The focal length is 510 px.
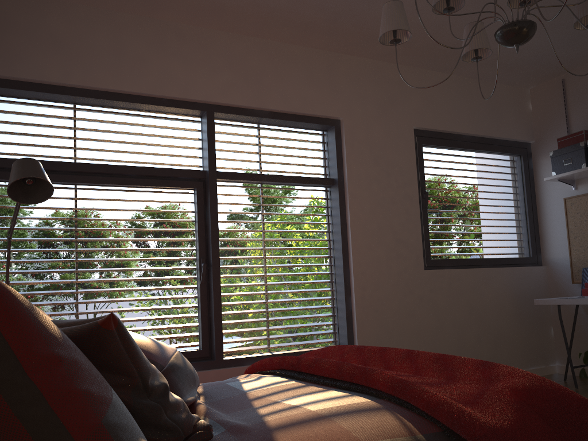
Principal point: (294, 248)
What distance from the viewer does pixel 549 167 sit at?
5.11 m

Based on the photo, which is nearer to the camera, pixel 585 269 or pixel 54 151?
pixel 54 151

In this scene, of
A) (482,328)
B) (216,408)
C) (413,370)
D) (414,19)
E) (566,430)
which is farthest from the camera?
(482,328)

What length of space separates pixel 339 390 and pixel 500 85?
4.35 meters

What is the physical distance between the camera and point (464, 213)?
482 centimetres

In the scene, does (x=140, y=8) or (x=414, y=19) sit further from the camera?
(x=414, y=19)

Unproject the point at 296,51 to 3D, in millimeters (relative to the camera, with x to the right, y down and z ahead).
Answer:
(21, -1591, 4104)

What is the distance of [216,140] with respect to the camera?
3912 mm

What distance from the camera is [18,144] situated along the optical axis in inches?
130

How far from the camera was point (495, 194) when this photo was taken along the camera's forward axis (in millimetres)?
5033

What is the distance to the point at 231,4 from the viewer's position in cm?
349

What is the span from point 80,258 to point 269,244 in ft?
4.53

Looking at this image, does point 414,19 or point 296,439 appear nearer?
point 296,439

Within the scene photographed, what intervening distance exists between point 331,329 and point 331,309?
0.52 ft

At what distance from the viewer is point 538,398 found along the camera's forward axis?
4.92 ft

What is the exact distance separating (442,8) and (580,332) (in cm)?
357

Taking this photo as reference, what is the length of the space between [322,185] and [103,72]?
1858mm

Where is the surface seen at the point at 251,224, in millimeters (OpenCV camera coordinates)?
(-329, -185, 3966)

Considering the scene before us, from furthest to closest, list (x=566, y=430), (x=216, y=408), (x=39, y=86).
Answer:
(x=39, y=86), (x=216, y=408), (x=566, y=430)

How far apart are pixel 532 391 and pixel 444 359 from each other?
0.44 metres

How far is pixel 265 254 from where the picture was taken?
399 centimetres

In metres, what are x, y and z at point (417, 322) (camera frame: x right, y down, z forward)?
(1.06, 0.64, 4.35)

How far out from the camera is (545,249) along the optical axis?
5.15 meters
